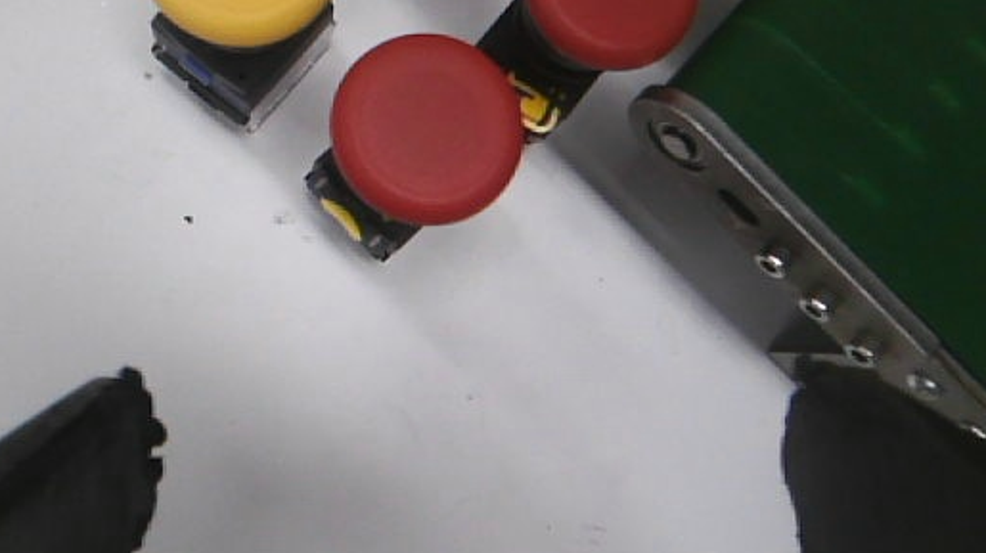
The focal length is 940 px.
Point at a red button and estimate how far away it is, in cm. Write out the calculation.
Location: (427, 136)
Edges: (332, 130), (521, 130)
Apparent span = 521 − 332 = 189 px
Real span ≈ 3.7 cm
Distance = focal length × real span ÷ apparent span = 940 × 3.7 ÷ 189 = 18.4 cm
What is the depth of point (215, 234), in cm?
24.5
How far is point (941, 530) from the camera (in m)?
0.080
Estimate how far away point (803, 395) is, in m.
0.106
